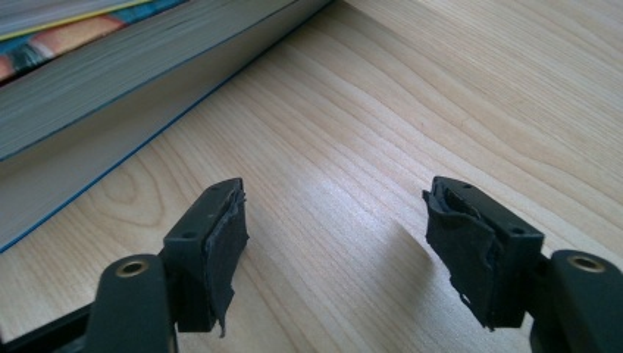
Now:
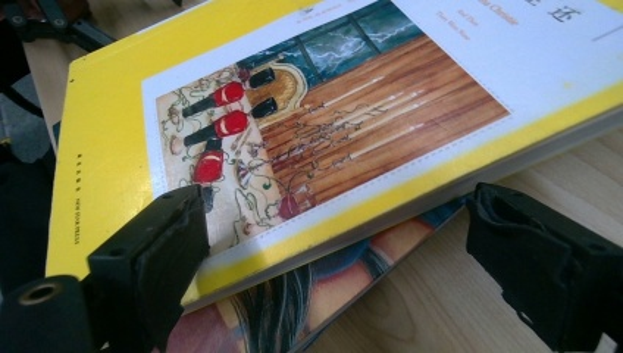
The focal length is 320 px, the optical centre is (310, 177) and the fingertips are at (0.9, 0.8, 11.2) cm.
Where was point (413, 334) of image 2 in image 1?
[160, 217]
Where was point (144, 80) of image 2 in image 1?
out of view
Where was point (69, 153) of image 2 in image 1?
out of view
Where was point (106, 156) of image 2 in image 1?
out of view
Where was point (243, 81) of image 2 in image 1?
out of view
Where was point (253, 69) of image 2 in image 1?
out of view
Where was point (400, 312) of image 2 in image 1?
[150, 197]
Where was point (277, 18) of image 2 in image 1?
out of view
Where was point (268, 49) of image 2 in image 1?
out of view
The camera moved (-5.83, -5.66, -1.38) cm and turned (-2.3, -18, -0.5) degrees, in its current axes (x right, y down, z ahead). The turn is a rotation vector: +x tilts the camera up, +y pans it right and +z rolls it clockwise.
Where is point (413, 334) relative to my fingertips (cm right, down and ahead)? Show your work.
Match in image 1: (160, 217)
Lens distortion: small
Corrected for the turn = (160, 217) rotated by (2.3, 18, 0.5) degrees = (270, 200)
Disparity in x = 270 - 413 = -143 px
Pixels from centre = 270 - 310 = -40 px
Depth = (focal length × move right - pixels from centre × move ahead) / disparity = (320 × (-5.83) - (-40) × (-1.38)) / (-143) = (-1865.6 - 55.2) / (-143) = -1920.8 / (-143) = 13.4 cm
Right of the camera = (x - centre x) × depth / focal length = (413 - 310) × 13.4 / 320 = 4.3 cm
Down from the camera = (y - centre y) × depth / focal length = (334 - 177) × 13.4 / 320 = 6.6 cm
From the fingertips = (right, down, depth) - fingertips = (4.3, 6.6, 13.4) - (0.9, 0.8, 11.2) = (3.4, 5.8, 2.2) cm
Between the fingers? no
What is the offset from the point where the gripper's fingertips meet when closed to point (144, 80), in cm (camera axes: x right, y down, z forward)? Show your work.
Match in image 1: out of view, so can't triangulate
Depth ≈ 13.9 cm
Right of the camera = (x - centre x) × depth / focal length = (144 - 310) × 13.9 / 320 = -7.2 cm
Down from the camera = (y - centre y) × depth / focal length = (80 - 177) × 13.9 / 320 = -4.2 cm
From the fingertips = (right, down, depth) - fingertips = (-7.2, -4.2, 13.9) - (0.9, 0.8, 11.2) = (-8.1, -5.0, 2.7) cm
Between the fingers? no
